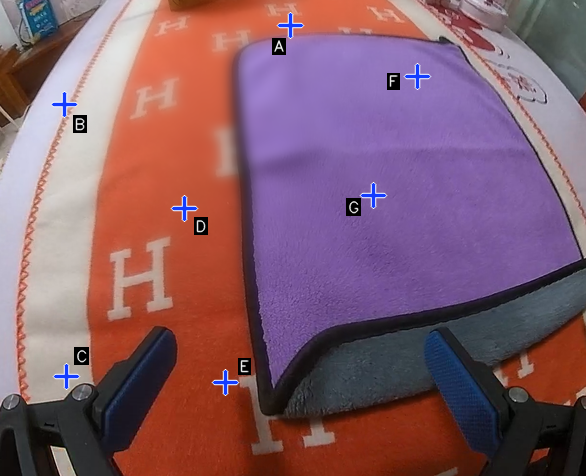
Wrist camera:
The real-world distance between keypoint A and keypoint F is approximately 167 millimeters.
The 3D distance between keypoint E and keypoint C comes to 114 millimeters.
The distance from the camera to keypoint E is 146 millimeters.
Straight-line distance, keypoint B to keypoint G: 350 millimeters.
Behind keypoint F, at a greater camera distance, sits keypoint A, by 45 millimeters.
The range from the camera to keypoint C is 137 millimeters.
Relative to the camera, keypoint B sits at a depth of 244 millimeters.
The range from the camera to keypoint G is 190 millimeters.
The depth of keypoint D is 189 millimeters.
